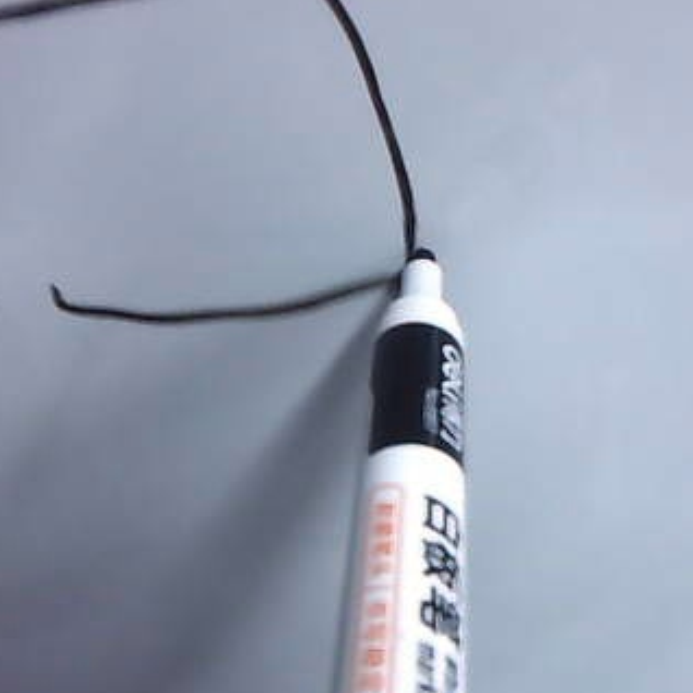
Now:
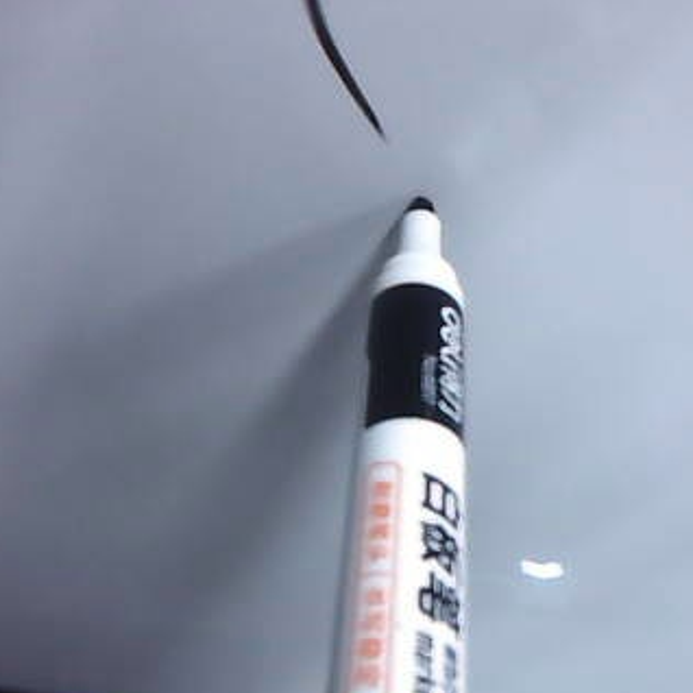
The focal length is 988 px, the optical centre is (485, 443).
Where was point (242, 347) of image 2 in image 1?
[81, 650]
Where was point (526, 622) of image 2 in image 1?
out of view
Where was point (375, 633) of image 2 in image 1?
moved
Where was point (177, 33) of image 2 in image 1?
[27, 458]
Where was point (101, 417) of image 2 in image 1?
out of view
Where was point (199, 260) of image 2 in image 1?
[45, 592]
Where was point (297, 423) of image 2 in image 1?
out of view
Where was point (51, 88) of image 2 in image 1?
out of view
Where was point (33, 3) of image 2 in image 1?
out of view
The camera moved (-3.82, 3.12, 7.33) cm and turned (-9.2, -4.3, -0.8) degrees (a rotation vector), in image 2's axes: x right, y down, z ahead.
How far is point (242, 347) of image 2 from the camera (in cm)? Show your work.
In image 1: (81, 650)
Lens distortion: small
Without the rotation = (81, 650) rotated by (9.2, 4.3, 0.8) degrees = (170, 480)
Parallax in y = 480 - 347 = 133 px
Pixels from centre = 480 - 443 = 37 px
Depth = (focal length * move down - pixels from centre * move ahead) / parallax = (988 * 3.12 - 37 * 7.33) / 133 = (3082.56 - 271.21) / 133 = 2811.35 / 133 = 21.1 cm
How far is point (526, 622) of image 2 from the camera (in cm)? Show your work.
In image 1: out of view, so can't triangulate
Estimated depth ≈ 26.7 cm
